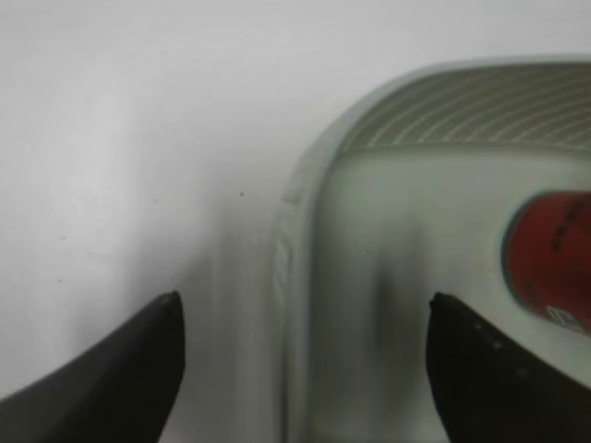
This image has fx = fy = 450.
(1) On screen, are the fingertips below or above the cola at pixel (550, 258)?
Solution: Below.
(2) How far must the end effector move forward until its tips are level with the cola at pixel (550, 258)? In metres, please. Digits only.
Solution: 0.053
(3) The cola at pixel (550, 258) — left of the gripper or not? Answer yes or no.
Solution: No.
